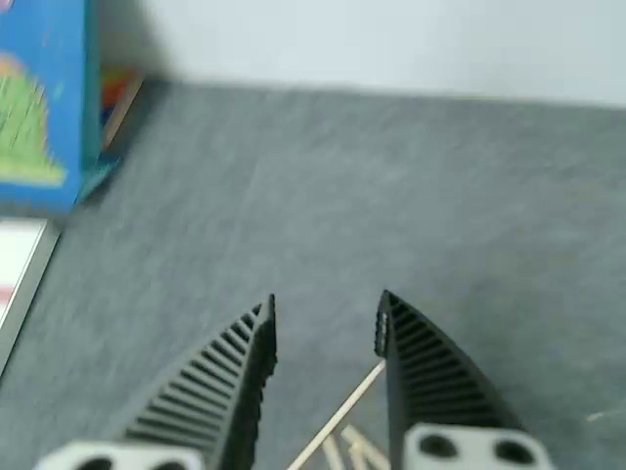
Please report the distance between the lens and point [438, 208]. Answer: 40.7 centimeters
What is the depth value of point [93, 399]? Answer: 34.4 centimeters
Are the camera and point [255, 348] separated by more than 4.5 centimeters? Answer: yes
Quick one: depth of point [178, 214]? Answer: 42.3 centimeters
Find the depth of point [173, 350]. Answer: 35.8 centimeters
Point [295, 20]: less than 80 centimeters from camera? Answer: yes
